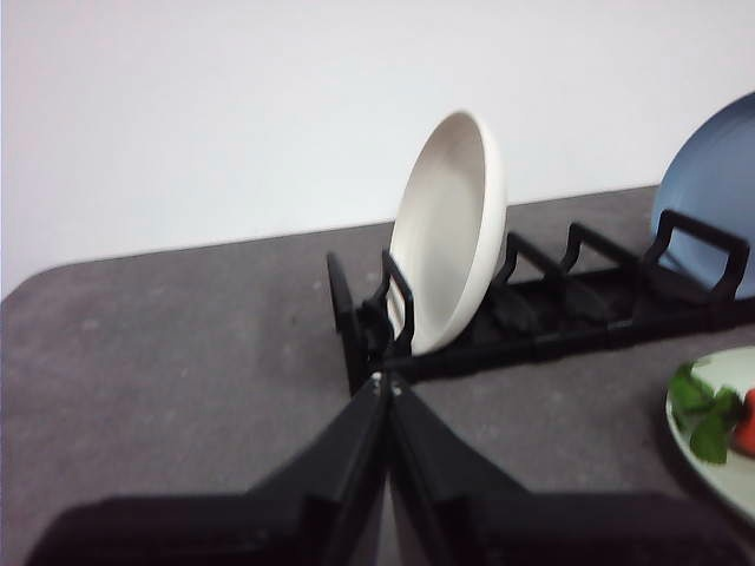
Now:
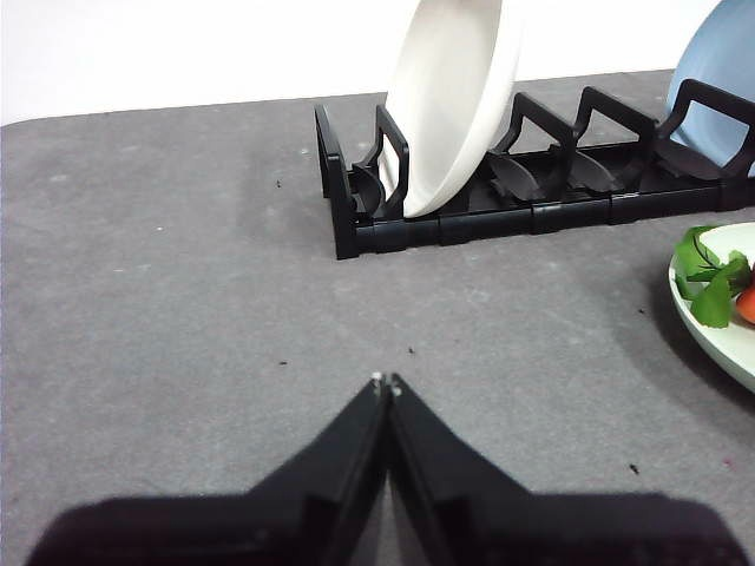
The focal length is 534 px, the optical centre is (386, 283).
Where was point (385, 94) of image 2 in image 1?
[390, 224]
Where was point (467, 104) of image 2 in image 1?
[464, 252]
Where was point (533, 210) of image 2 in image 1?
[534, 341]
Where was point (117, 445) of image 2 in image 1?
out of view
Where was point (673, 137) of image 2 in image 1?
[660, 261]
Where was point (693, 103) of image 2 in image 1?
[675, 229]
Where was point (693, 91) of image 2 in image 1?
[673, 221]
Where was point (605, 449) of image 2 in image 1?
out of view
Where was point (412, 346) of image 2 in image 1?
hidden
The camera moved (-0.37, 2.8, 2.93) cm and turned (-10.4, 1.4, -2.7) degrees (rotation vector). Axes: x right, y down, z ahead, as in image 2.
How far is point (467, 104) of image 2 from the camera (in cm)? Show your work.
In image 1: (464, 252)
Lens distortion: small
Corrected for the turn = (464, 252) rotated by (10.4, -1.4, 2.7) degrees = (456, 156)
Disparity in y = 156 - 104 = 52 px
Pixels from centre = 156 - 283 = -127 px
Depth = (focal length * move down - pixels from centre * move ahead) / disparity = (534 * 2.8 - (-127) * 2.93) / 52 = (1495.2 - (-372.11)) / 52 = 1867.31 / 52 = 35.9 cm
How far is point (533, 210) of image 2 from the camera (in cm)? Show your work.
In image 1: (534, 341)
Lens distortion: small
Corrected for the turn = (534, 341) rotated by (10.4, -1.4, 2.7) degrees = (519, 250)
Disparity in y = 250 - 210 = 40 px
Pixels from centre = 250 - 283 = -33 px
Depth = (focal length * move down - pixels from centre * move ahead) / disparity = (534 * 2.8 - (-33) * 2.93) / 40 = (1495.2 - (-96.69)) / 40 = 1591.89 / 40 = 39.8 cm
